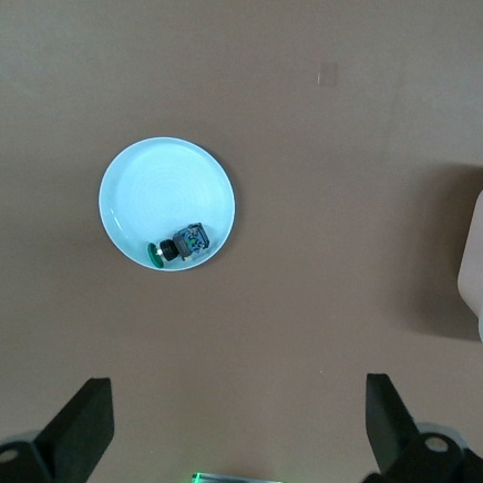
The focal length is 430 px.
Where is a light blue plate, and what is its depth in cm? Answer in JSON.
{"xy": [163, 184], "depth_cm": 59.1}
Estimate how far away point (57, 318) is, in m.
0.638
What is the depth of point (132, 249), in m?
0.603
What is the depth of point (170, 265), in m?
0.600
